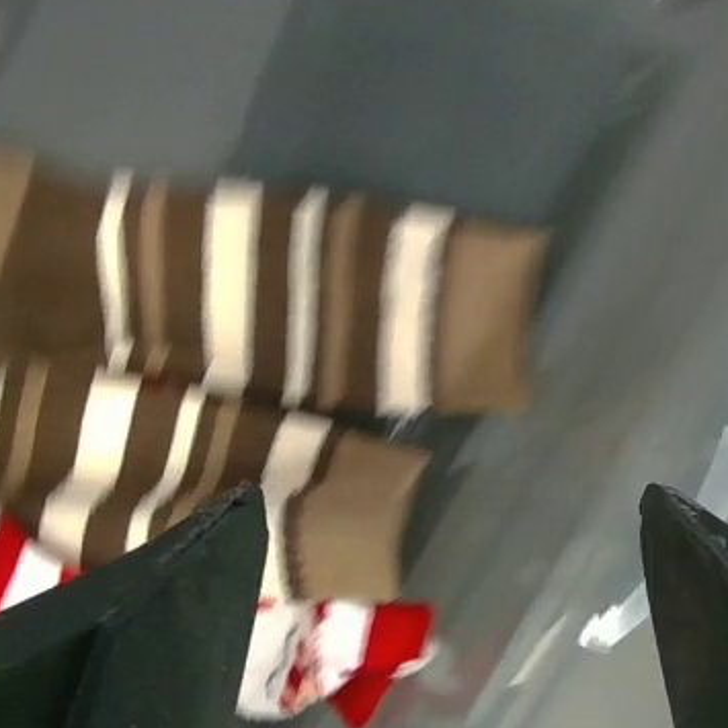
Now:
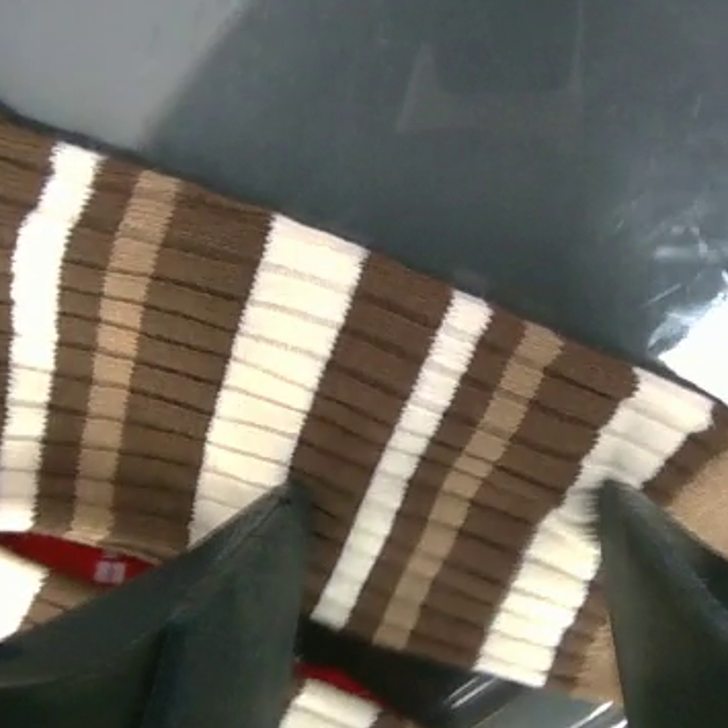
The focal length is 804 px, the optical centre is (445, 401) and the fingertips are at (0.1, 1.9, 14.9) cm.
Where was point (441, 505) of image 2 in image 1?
[334, 317]
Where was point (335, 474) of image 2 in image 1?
[275, 313]
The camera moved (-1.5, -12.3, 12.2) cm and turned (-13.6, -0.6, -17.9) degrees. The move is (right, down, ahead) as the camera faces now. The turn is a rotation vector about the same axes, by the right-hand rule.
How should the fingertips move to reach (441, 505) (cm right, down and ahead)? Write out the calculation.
In image 1: (334, 317)
Lens distortion: small
Without the rotation = (334, 317) rotated by (13.6, 0.6, 17.9) degrees = (400, 87)
Disparity in y = 87 - 505 = -418 px
Pixels from centre = 87 - 401 = -314 px
Depth = (focal length * move down - pixels from centre * move ahead) / disparity = (804 * (-12.3) - (-314) * 12.2) / (-418) = (-9889.2 - (-3830.8)) / (-418) = -6058.4 / (-418) = 14.5 cm
Right of the camera = (x - centre x) * depth / focal length = (441 - 445) * 14.5 / 804 = -0.1 cm
Down from the camera = (y - centre y) * depth / focal length = (505 - 401) * 14.5 / 804 = 1.9 cm
From the fingertips = (right, down, depth) - fingertips = (-0.1, 1.9, 14.5) - (0.1, 1.9, 14.9) = (-0.2, 0.0, -0.4) cm
Is that point where the fingertips would close? yes
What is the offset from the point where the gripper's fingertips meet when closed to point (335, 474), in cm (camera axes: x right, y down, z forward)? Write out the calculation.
In image 1: (275, 313)
Lens distortion: small
Without the rotation = (275, 313) rotated by (13.6, 0.6, 17.9) degrees = (341, 63)
Disparity in y = 63 - 474 = -411 px
Pixels from centre = 63 - 401 = -338 px
Depth = (focal length * move down - pixels from centre * move ahead) / disparity = (804 * (-12.3) - (-338) * 12.2) / (-411) = (-9889.2 - (-4123.6)) / (-411) = -5765.6 / (-411) = 14.0 cm
Right of the camera = (x - centre x) * depth / focal length = (335 - 445) * 14.0 / 804 = -1.9 cm
Down from the camera = (y - centre y) * depth / focal length = (474 - 401) * 14.0 / 804 = 1.3 cm
From the fingertips = (right, down, depth) - fingertips = (-1.9, 1.3, 14.0) - (0.1, 1.9, 14.9) = (-2.0, -0.6, -0.9) cm
Is that point where the fingertips would close? maybe
